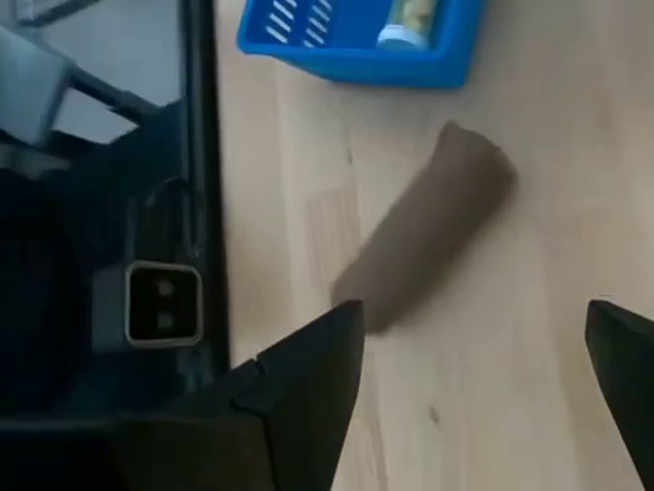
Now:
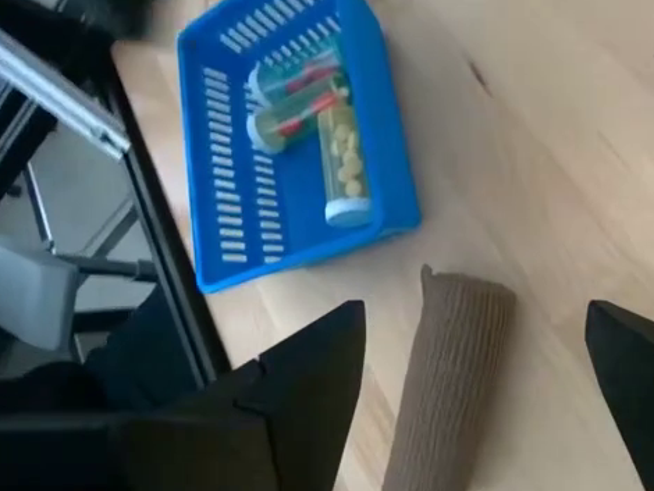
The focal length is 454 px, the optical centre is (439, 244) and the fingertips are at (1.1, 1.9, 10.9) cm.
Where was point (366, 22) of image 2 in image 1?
out of view
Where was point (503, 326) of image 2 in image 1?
[495, 196]
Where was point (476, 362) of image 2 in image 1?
[458, 217]
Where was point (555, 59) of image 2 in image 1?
out of view
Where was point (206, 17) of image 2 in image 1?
out of view
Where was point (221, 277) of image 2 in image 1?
[260, 41]
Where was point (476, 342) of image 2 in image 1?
[466, 201]
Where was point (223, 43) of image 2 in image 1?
out of view
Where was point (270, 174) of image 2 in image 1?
out of view
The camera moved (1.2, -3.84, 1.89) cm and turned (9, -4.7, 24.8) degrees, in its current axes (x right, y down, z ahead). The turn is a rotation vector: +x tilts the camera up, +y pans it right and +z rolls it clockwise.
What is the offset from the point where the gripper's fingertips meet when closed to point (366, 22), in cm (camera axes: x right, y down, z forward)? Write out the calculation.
In image 1: out of view, so can't triangulate
Depth: about 23.6 cm
Right of the camera = (x - centre x) * depth / focal length = (366 - 439) * 23.6 / 454 = -3.8 cm
Down from the camera = (y - centre y) * depth / focal length = (22 - 244) * 23.6 / 454 = -11.5 cm
Offset = (right, down, depth) - fingertips = (-3.8, -11.5, 23.6) - (1.1, 1.9, 10.9) = (-4.9, -13.4, 12.7) cm
Between the fingers? no
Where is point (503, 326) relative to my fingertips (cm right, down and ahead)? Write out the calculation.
In image 1: (495, 196)
Lens distortion: small
Without the rotation = (495, 196) rotated by (-9, 4.7, -24.8) degrees = (521, 238)
Parallax in y = 238 - 326 = -88 px
Pixels from centre = 238 - 244 = -6 px
Depth = (focal length * move down - pixels from centre * move ahead) / parallax = (454 * (-3.84) - (-6) * 1.89) / (-88) = (-1743.36 - (-11.34)) / (-88) = -1732.02 / (-88) = 19.7 cm
Right of the camera = (x - centre x) * depth / focal length = (503 - 439) * 19.7 / 454 = 2.8 cm
Down from the camera = (y - centre y) * depth / focal length = (326 - 244) * 19.7 / 454 = 3.6 cm
Offset = (right, down, depth) - fingertips = (2.8, 3.6, 19.7) - (1.1, 1.9, 10.9) = (1.7, 1.7, 8.8) cm
Between the fingers? no
